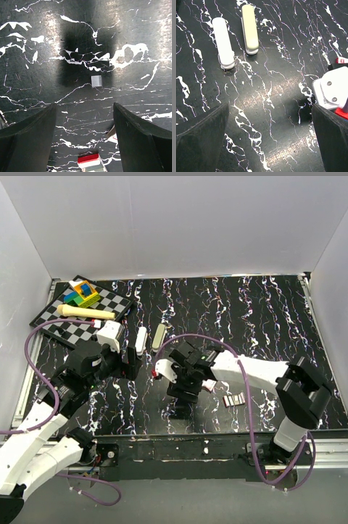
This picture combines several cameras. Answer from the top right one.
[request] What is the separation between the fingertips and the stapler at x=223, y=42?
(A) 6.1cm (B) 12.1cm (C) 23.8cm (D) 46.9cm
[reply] (C)
